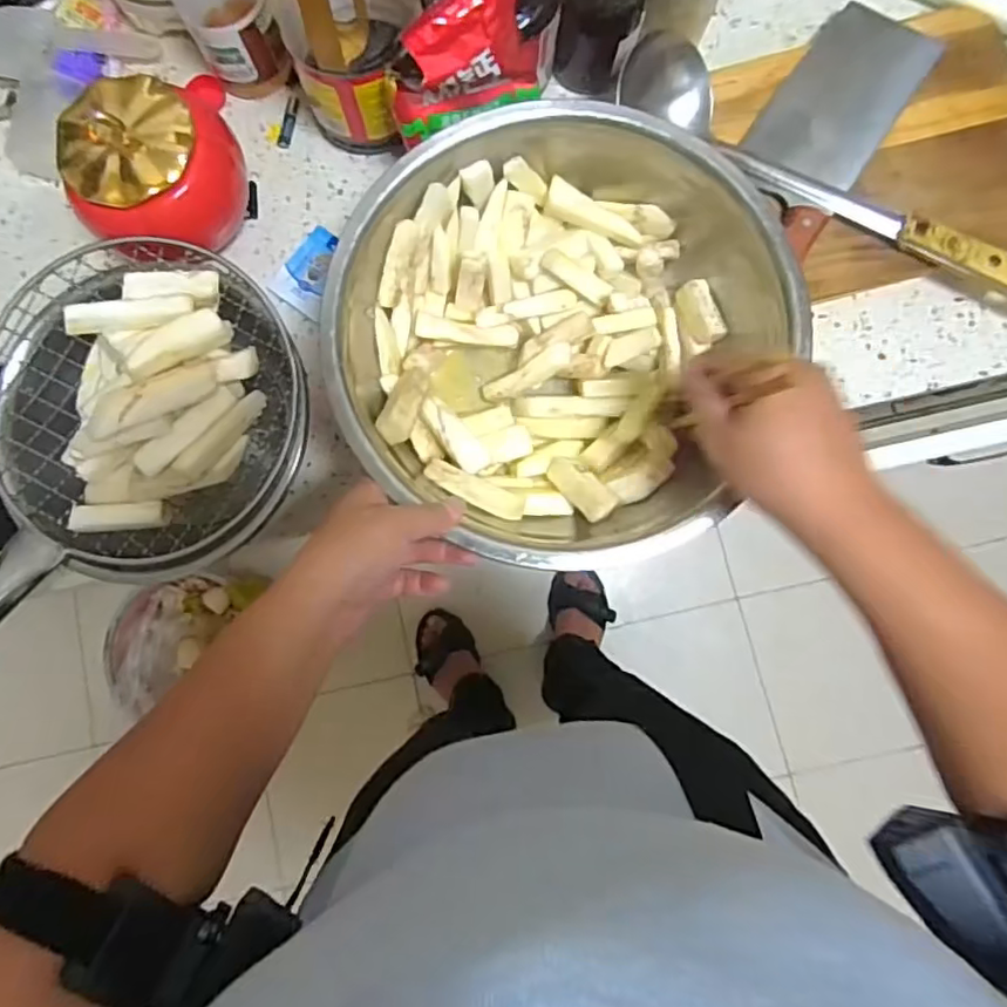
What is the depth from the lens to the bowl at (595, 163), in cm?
47.7
